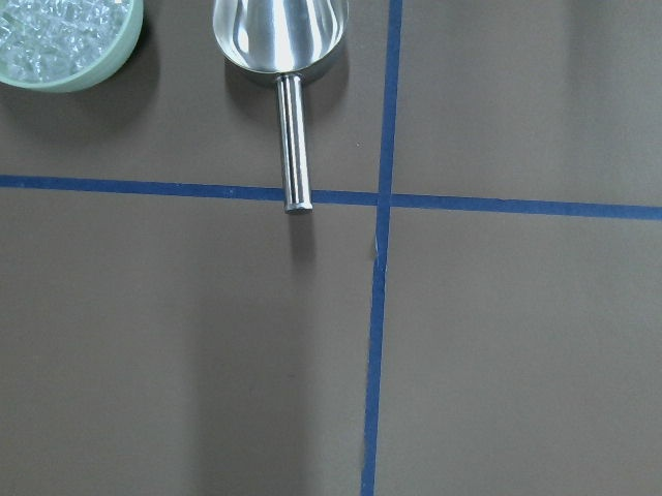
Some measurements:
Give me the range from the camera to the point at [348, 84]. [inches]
14.6
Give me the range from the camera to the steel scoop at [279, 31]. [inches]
13.7
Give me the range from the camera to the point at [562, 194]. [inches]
14.1
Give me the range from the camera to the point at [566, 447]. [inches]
13.8
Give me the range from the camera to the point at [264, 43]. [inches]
13.7
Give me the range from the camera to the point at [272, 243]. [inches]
14.5
